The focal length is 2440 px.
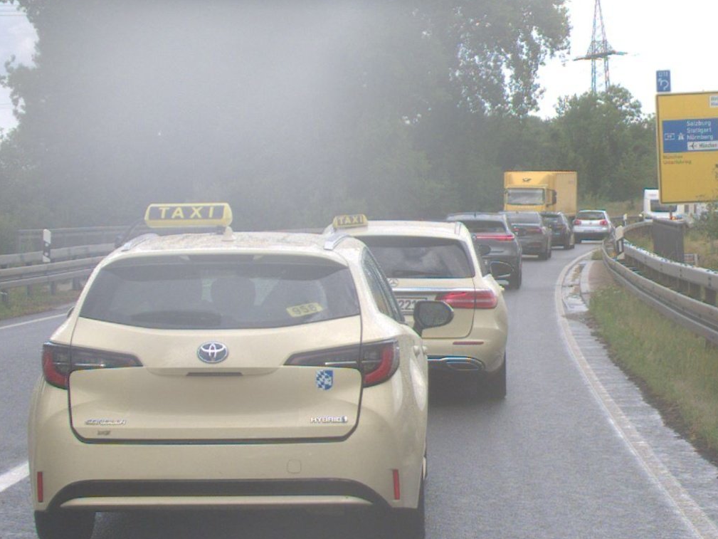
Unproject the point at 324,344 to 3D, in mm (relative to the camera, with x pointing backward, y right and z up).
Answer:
(-10250, -146, -310)

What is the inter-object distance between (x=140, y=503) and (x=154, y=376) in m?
0.53

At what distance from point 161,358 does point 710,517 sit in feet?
11.5

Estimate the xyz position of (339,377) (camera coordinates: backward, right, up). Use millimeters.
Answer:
(-10081, -83, -442)

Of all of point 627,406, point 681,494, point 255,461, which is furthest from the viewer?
point 627,406

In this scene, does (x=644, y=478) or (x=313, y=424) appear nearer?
(x=313, y=424)

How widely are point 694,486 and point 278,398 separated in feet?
14.3

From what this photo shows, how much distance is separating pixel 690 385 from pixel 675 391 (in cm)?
39

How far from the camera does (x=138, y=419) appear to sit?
10209 millimetres

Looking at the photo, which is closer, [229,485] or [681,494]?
[229,485]

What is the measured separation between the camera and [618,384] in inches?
882

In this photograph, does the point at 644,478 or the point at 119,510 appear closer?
the point at 119,510

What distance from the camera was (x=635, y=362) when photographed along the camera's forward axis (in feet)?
83.4

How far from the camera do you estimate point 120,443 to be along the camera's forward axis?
33.5ft

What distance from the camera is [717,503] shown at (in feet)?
43.5

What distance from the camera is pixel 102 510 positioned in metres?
10.2

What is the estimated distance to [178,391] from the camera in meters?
10.2

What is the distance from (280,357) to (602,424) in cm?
820

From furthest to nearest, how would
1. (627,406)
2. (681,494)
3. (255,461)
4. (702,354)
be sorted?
(702,354), (627,406), (681,494), (255,461)

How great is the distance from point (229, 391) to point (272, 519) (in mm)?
557

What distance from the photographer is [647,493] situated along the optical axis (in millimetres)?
13667

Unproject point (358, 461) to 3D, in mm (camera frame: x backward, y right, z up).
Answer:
(-10142, -3, -793)

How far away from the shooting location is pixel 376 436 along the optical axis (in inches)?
400
